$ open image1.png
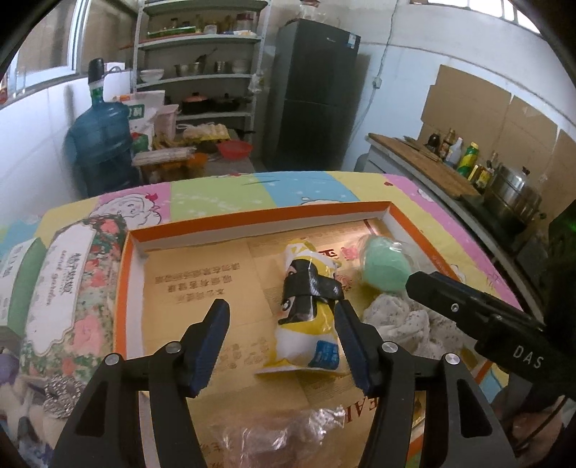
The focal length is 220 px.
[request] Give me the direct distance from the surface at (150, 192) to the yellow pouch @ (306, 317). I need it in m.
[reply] 0.271 m
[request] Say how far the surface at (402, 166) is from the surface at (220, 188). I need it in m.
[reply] 0.861 m
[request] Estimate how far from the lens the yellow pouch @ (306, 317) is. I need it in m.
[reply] 0.133 m
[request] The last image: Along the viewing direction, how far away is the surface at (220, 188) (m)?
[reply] 0.291 m
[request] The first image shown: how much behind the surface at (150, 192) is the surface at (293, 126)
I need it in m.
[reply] 1.353 m
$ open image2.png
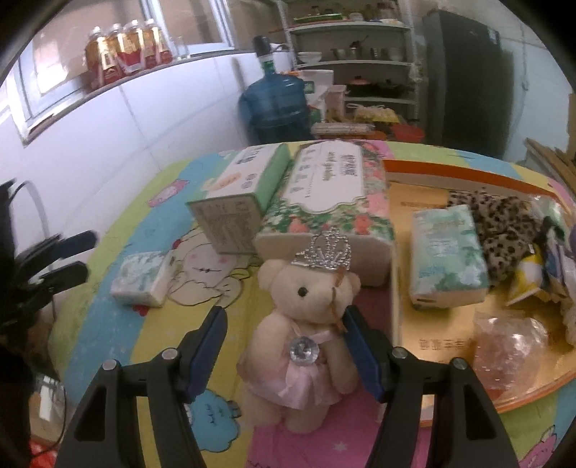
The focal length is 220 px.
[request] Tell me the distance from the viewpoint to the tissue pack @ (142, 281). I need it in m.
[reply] 0.176 m
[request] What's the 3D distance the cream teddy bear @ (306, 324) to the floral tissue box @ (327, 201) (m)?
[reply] 0.074 m
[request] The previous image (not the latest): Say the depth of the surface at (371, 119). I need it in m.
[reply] 1.579 m
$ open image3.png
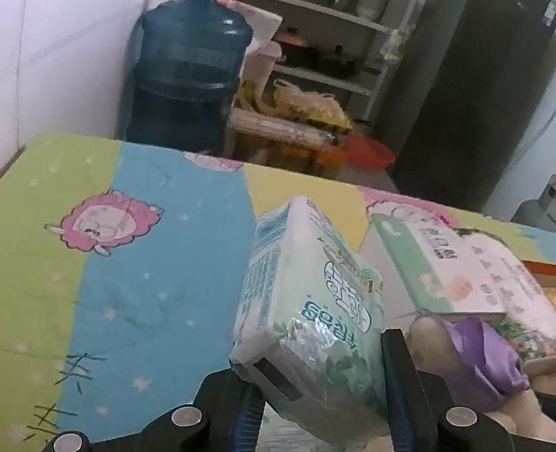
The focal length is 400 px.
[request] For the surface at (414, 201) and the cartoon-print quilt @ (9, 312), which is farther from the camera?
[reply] the surface at (414, 201)
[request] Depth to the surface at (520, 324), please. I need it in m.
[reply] 0.221 m
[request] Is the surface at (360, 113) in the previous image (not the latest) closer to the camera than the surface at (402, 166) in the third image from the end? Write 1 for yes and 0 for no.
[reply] 0
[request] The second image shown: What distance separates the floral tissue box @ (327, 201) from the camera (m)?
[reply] 0.132 m
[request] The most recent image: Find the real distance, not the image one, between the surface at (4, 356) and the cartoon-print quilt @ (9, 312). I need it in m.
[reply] 0.033 m
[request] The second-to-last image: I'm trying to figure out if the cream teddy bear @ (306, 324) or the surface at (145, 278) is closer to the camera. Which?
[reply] the cream teddy bear @ (306, 324)
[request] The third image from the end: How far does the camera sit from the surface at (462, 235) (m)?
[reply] 0.307 m
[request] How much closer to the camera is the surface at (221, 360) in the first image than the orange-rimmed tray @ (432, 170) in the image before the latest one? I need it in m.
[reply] 0.054 m
